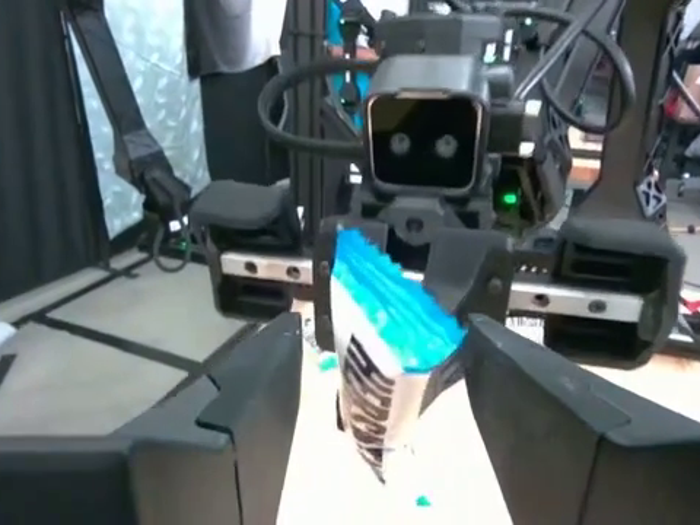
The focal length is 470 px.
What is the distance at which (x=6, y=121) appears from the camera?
6.315 feet

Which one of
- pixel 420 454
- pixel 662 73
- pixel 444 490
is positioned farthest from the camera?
pixel 662 73

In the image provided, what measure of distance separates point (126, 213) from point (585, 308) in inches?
107.92

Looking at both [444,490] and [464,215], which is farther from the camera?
[444,490]

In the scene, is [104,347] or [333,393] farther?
[104,347]

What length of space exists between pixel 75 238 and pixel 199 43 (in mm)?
1412

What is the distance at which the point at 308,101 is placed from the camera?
510 mm

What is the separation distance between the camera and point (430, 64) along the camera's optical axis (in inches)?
7.04

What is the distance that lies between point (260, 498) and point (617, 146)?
47.3 cm

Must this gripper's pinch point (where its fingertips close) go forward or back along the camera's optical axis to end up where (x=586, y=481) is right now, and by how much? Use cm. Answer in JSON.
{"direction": "back", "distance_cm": 4.6}

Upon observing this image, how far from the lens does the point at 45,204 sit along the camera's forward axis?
85.53 inches

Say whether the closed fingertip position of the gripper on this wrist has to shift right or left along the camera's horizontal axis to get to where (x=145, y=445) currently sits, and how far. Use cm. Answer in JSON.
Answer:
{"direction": "left", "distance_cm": 2.6}

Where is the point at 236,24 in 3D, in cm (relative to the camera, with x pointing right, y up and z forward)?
(-73.2, 154.6, 304.4)

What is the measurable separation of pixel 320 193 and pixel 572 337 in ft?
1.347

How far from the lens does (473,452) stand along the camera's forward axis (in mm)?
370

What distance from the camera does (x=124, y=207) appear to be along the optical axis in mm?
2558

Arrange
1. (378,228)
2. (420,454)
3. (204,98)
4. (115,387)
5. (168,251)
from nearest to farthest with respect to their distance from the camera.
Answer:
(378,228), (420,454), (168,251), (115,387), (204,98)

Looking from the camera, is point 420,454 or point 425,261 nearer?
point 425,261

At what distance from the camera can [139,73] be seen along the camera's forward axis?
2.577 metres

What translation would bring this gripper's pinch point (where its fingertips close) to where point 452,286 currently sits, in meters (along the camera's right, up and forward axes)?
(0.024, 0.010, 0.048)

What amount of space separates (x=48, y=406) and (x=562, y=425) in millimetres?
1894

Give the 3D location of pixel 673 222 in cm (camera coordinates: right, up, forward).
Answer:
(216.9, 27.0, 315.1)

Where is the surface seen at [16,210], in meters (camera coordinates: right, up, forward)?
(-1.456, 0.227, 2.048)

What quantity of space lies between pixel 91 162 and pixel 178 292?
2.539 feet

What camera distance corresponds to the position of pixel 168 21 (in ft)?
8.856

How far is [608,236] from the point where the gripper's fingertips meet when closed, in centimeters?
9.7

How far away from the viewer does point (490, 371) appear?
0.091m
